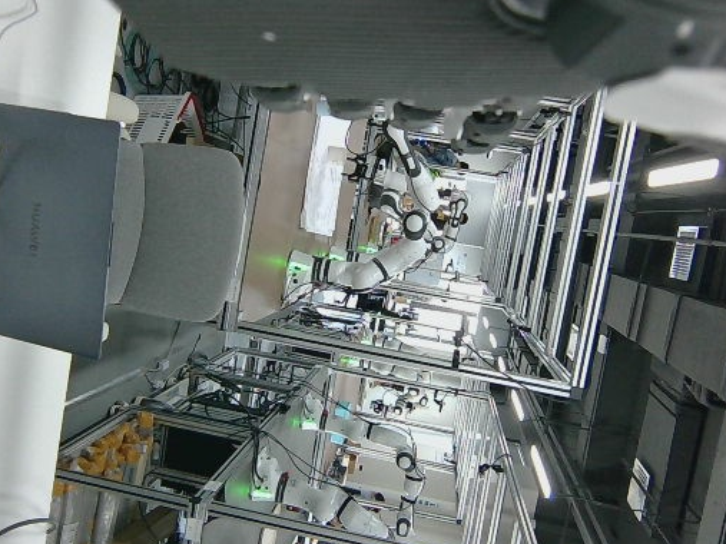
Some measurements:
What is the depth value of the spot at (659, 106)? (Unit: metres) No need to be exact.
0.11 metres

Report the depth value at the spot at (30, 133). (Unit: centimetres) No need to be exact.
86 centimetres

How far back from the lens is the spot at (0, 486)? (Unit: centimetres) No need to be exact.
100 centimetres

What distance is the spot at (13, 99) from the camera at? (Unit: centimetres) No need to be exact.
90 centimetres

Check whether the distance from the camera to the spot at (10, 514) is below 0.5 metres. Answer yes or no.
no

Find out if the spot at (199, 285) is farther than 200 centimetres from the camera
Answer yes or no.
no

